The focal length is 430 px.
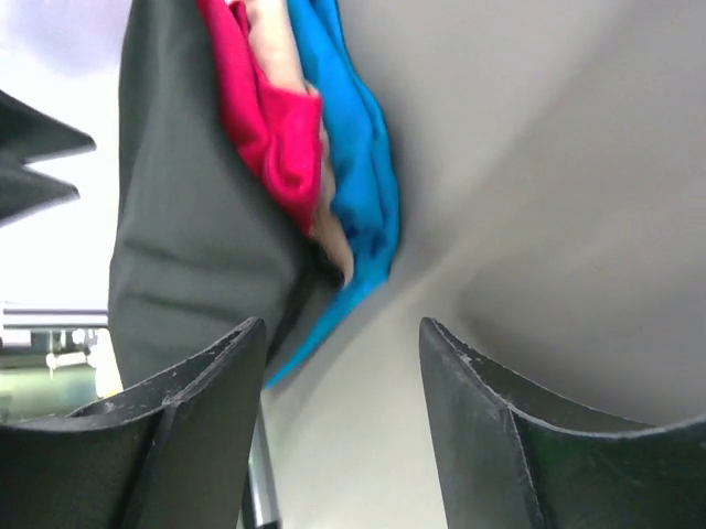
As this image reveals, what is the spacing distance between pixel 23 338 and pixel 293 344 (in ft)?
11.451

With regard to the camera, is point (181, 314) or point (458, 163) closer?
point (458, 163)

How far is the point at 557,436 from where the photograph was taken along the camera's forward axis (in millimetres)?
53

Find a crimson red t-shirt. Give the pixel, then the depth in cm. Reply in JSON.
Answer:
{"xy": [266, 122], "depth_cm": 18.6}

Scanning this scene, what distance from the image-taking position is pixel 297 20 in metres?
0.238

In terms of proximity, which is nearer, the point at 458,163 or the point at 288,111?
the point at 458,163

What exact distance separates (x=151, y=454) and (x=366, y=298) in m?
0.144

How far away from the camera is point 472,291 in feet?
0.470

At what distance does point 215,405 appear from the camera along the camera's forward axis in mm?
90

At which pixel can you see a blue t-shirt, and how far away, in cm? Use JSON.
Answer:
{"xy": [363, 154], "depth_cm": 17.7}

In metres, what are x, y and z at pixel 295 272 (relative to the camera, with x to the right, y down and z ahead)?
(-0.022, 0.002, 0.163)

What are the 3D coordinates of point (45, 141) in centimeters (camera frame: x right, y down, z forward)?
(-24.3, -10.0, 33.8)

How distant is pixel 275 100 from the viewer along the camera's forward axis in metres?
0.187

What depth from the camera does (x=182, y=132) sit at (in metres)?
0.190

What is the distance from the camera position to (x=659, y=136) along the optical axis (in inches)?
3.77

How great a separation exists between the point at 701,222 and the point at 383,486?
0.493 ft

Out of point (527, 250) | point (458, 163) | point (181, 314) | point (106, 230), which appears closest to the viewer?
point (527, 250)

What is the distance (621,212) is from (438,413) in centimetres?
6.9

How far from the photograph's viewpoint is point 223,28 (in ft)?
0.687
